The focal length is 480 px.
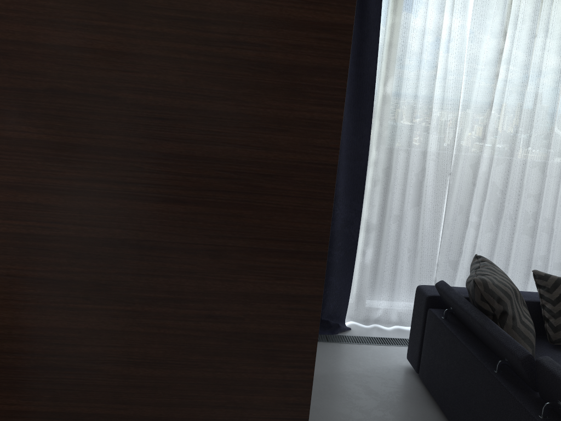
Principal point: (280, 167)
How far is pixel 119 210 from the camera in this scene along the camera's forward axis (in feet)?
4.72

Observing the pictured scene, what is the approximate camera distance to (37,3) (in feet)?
4.42

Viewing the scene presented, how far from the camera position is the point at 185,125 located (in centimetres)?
142

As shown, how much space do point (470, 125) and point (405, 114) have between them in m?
0.48

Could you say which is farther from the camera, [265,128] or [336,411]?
[336,411]

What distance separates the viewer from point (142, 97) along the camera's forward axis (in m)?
1.40

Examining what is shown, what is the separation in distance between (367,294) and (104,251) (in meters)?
2.31

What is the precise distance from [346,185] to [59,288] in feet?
6.78

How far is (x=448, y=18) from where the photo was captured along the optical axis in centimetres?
316

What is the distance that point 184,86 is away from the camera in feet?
4.63

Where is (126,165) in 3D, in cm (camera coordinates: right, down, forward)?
(-45, -1, 142)

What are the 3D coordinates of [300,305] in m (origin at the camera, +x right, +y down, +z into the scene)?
(0.06, 0.44, 1.53)

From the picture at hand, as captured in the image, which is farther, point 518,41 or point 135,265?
point 518,41

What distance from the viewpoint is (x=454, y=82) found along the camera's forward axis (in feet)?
10.6

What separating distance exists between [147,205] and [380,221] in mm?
2134

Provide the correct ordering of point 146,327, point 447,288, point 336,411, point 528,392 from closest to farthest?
point 146,327 < point 528,392 < point 336,411 < point 447,288

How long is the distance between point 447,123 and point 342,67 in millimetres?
2055

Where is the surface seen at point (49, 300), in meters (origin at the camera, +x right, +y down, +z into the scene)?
(-0.69, 0.40, 1.45)

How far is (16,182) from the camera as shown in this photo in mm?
1401

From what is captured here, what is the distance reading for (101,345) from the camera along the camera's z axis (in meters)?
1.48

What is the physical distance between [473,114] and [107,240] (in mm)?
2682

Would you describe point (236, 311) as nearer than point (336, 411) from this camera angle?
Yes

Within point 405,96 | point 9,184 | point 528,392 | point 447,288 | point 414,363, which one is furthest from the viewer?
point 405,96
